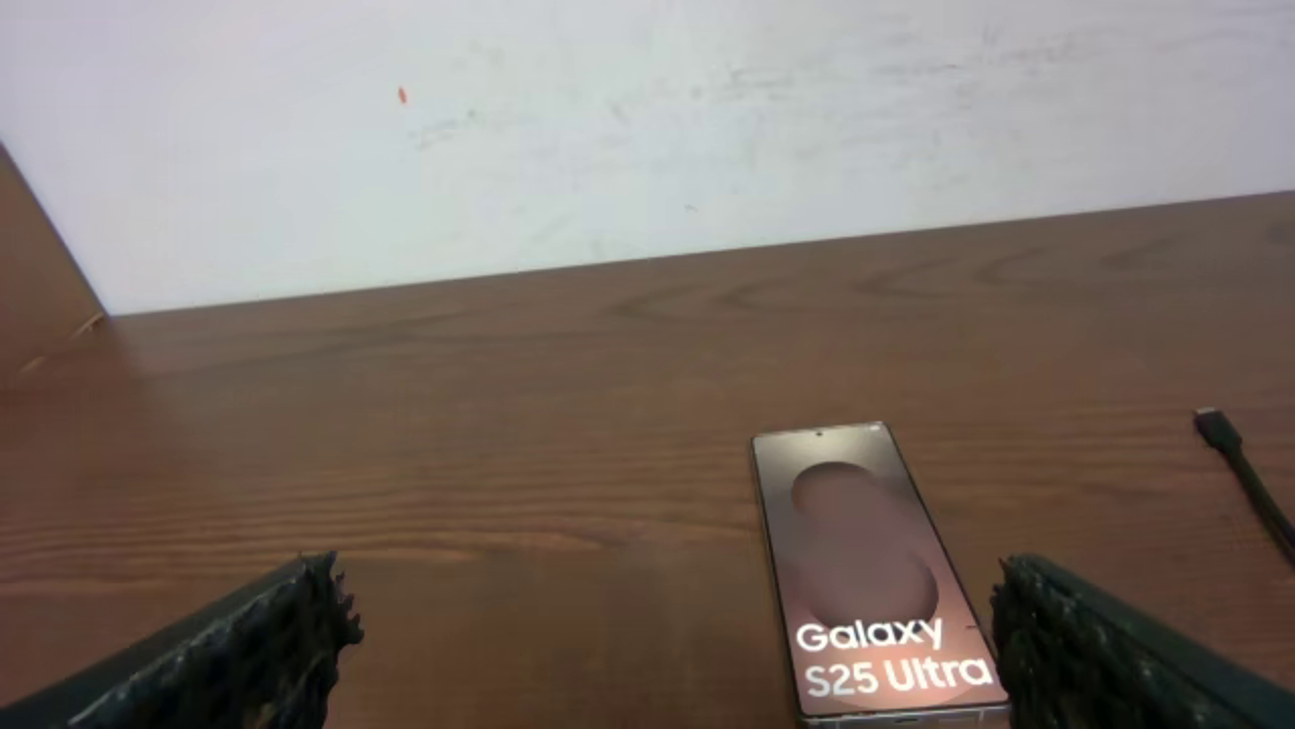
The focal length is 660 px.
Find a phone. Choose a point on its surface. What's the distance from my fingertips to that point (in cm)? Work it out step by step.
Where the fingertips would meet: at (646, 598), depth ≈ 9.5 cm
Phone: at (887, 649), depth ≈ 25.3 cm
Forward = object depth - fingertip depth = 25.3 - 9.5 = 15.8 cm
Right of the fingertips ≈ 9.2 cm
Down from the fingertips ≈ 7.6 cm
Distance = √(forward² + right² + down²) = √(15.8² + 9.2² + 7.6²) = 19.8 cm
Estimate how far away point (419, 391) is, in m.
0.47
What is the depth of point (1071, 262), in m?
0.52
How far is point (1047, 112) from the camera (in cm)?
55.5
